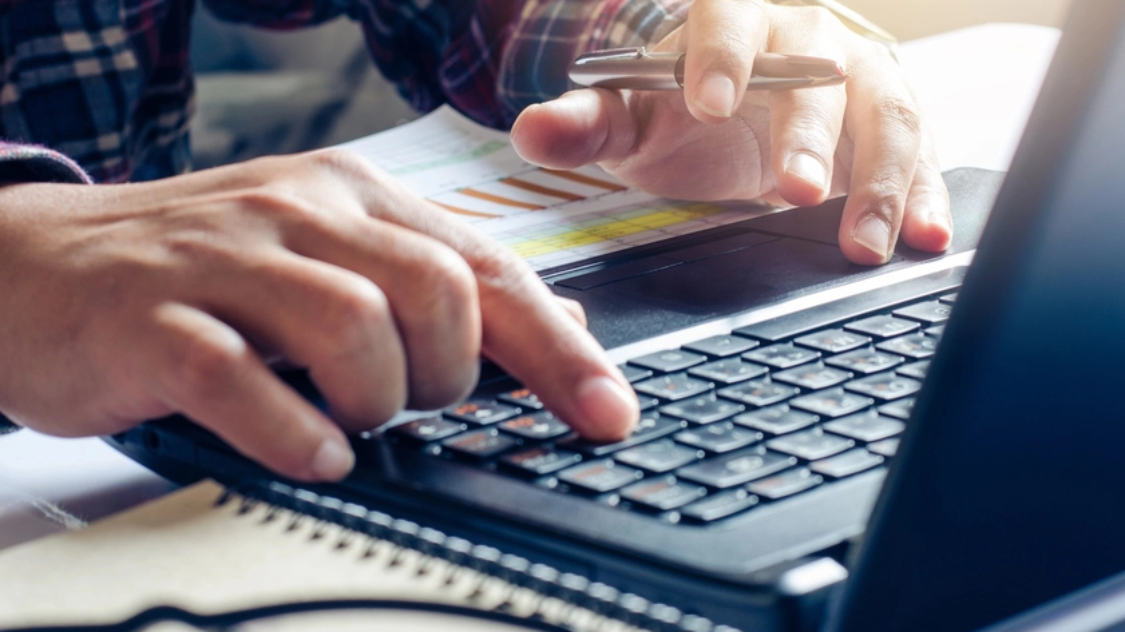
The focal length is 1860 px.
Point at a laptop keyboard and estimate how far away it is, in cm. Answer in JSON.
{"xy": [716, 416], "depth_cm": 43.9}
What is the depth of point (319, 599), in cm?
38.1
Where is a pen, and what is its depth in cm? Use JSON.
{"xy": [672, 70], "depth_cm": 63.2}
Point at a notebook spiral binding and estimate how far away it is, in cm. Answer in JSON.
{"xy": [590, 599], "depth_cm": 37.5}
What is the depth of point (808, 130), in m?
0.61
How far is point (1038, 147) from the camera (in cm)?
33.2
